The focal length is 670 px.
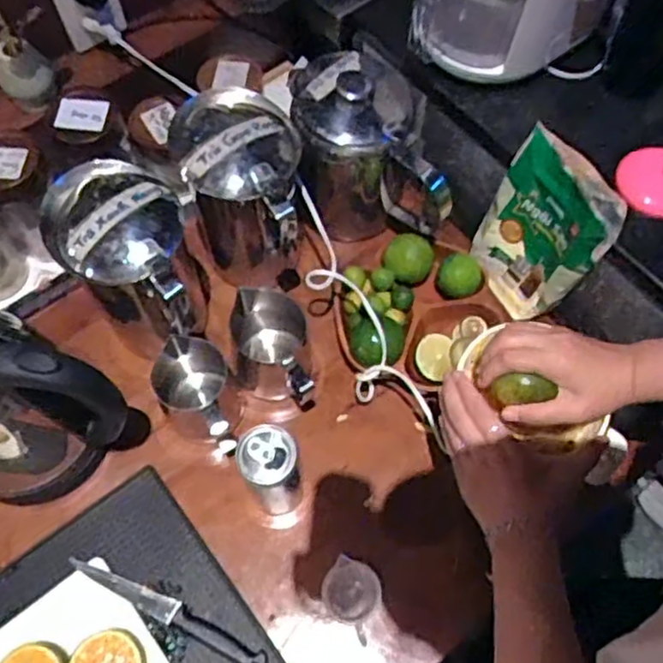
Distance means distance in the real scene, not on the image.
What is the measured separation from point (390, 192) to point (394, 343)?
18.6 centimetres

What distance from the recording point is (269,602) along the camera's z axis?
66.6 cm

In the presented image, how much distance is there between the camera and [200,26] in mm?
792

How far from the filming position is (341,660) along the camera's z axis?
0.648 meters

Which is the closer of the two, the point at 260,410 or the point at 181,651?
the point at 181,651

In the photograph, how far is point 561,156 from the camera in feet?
2.164

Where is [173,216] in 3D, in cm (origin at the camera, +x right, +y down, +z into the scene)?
(-14.7, -10.7, 62.8)

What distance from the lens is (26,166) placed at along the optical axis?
0.686 metres

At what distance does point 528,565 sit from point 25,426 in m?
0.463

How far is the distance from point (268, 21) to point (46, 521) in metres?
0.628

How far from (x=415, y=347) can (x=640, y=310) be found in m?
0.238

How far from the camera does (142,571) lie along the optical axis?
668 millimetres

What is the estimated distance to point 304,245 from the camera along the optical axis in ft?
2.558

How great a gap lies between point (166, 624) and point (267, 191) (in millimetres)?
424

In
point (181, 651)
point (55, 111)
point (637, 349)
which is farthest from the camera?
point (55, 111)

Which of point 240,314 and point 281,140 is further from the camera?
point 240,314

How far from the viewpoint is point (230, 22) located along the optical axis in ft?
2.613

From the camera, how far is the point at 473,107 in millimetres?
765

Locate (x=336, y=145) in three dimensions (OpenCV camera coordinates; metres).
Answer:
(0.005, -0.192, 0.696)

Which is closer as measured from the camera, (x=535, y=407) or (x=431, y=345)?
(x=535, y=407)

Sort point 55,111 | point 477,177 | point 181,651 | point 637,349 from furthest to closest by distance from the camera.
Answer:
point 477,177 > point 55,111 > point 181,651 > point 637,349

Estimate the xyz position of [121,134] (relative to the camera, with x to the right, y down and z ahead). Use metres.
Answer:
(-0.233, -0.219, 0.747)

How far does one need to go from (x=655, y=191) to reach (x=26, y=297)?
704 millimetres
